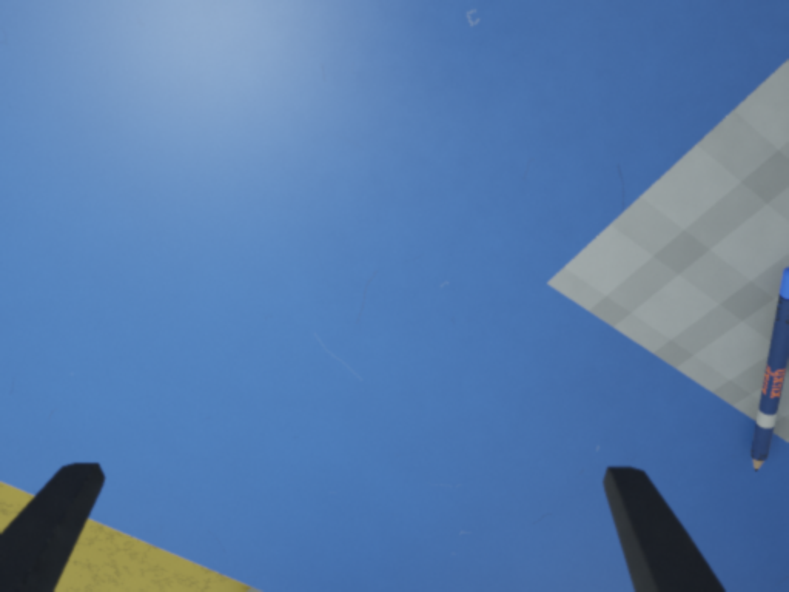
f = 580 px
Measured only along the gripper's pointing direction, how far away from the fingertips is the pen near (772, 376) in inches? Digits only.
5
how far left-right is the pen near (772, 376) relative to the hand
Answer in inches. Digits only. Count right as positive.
7
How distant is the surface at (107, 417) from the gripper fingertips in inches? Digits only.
10
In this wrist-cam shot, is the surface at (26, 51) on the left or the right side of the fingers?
left
